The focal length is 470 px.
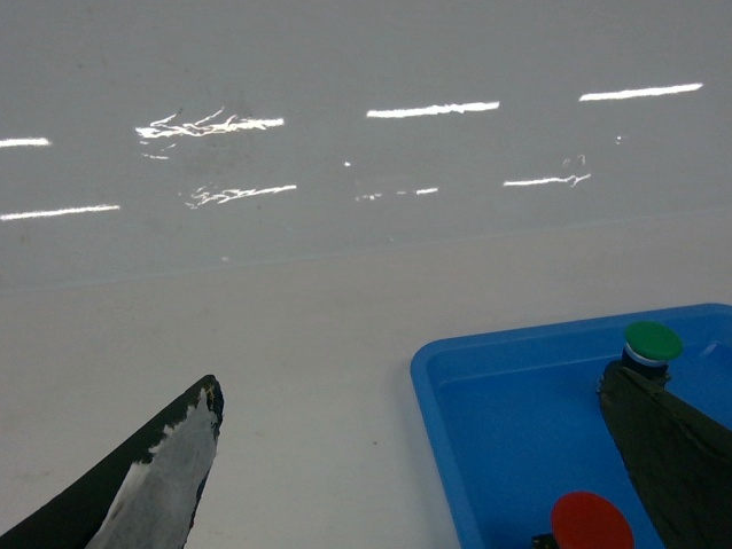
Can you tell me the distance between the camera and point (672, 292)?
0.51m

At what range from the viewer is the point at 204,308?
52.1 centimetres

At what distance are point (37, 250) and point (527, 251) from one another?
0.59 metres

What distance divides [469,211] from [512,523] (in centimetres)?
40.4

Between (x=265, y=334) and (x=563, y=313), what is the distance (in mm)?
312

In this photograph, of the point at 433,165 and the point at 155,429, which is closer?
the point at 155,429

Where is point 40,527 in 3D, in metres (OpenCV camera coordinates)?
(-0.042, 0.033, 0.060)

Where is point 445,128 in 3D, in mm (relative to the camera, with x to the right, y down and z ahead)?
(100, -182, 582)

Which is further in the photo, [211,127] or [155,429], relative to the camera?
[211,127]

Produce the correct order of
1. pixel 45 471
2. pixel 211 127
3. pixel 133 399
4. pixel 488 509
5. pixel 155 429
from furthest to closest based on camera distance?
pixel 211 127
pixel 133 399
pixel 45 471
pixel 488 509
pixel 155 429

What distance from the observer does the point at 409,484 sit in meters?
0.33

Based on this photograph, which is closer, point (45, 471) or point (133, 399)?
point (45, 471)

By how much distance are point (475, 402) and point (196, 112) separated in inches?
17.33

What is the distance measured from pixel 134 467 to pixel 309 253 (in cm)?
53.5

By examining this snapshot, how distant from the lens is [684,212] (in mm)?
656

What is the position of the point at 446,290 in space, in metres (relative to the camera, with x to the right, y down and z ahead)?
(0.092, 0.019, 0.525)

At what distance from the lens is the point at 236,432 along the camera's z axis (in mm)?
378

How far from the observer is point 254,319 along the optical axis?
1.642 ft

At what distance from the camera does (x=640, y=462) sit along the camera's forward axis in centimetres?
8.7

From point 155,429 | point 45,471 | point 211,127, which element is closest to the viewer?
point 155,429

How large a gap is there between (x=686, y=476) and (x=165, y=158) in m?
0.58

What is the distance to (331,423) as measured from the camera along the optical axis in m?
0.38

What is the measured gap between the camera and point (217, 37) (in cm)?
52.0
